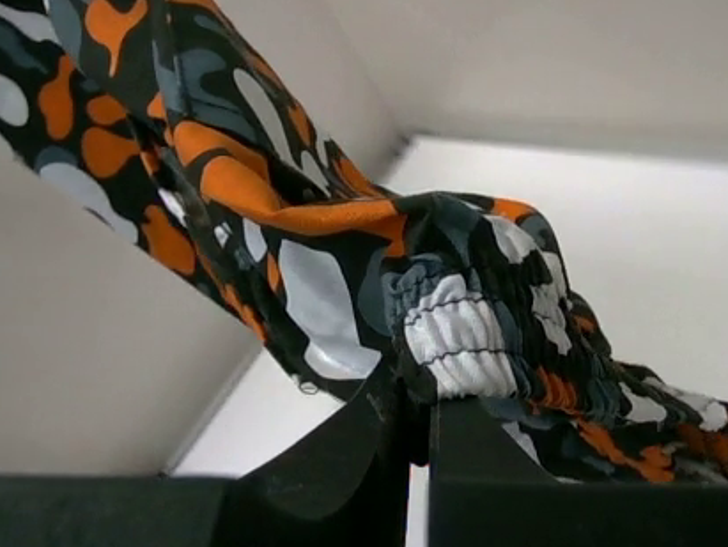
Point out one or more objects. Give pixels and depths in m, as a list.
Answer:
- gathered elastic waistband (456, 331): 0.122 m

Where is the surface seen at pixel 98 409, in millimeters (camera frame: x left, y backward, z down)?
(335, -910, 174)

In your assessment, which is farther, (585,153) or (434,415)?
(585,153)

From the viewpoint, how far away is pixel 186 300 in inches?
37.93

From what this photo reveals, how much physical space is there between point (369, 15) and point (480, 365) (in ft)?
3.066

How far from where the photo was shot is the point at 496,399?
0.120 m

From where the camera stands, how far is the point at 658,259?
0.735 m

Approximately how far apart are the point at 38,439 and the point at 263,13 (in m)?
0.611

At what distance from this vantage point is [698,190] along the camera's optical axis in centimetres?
76.4

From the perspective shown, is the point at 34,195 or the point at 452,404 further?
the point at 34,195

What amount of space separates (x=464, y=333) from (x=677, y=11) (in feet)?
2.192

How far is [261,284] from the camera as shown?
16.4 cm

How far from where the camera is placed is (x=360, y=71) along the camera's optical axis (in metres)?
1.083

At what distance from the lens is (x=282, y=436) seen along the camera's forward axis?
0.875 meters

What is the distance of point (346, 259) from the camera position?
0.144 m

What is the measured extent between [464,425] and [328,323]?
0.213 feet

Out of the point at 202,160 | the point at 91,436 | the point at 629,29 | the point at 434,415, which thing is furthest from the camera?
the point at 91,436

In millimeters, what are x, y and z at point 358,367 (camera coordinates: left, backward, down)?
(1, -155, 21)
